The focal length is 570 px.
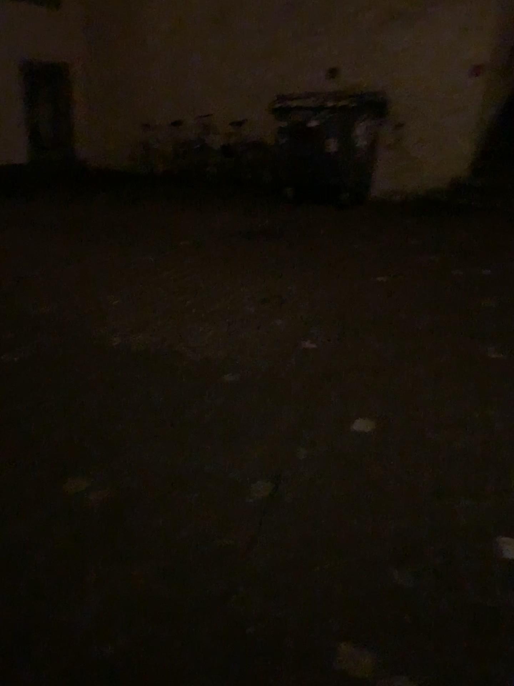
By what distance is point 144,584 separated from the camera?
5.51ft

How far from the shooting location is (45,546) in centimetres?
180

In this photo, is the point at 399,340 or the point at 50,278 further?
the point at 50,278

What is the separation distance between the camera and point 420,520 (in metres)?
1.97

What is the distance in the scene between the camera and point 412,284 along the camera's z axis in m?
4.66

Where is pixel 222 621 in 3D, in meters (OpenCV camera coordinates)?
(-0.09, 0.79, 1.57)

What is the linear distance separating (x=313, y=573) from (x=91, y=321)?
2.49m

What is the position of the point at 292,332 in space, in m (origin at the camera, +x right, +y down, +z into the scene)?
(0.23, -0.02, 3.69)

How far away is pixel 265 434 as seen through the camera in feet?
8.11

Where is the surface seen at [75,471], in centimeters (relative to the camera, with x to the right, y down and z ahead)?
(-69, 52, 217)

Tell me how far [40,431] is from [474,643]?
71.2 inches

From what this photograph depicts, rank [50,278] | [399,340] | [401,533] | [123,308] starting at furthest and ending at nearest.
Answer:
[50,278], [123,308], [399,340], [401,533]

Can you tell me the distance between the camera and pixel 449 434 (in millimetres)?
2529

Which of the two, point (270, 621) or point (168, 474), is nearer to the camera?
point (270, 621)

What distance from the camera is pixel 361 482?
2162 millimetres

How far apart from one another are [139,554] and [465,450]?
1409 millimetres

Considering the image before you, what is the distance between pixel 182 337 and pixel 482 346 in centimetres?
189

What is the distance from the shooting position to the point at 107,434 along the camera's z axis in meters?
2.43

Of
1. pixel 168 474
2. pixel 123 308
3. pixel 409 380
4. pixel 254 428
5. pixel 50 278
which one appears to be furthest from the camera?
pixel 50 278

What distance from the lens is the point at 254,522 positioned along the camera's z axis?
6.34ft

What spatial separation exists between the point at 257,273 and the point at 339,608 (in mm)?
3548

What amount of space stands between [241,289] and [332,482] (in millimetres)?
2560
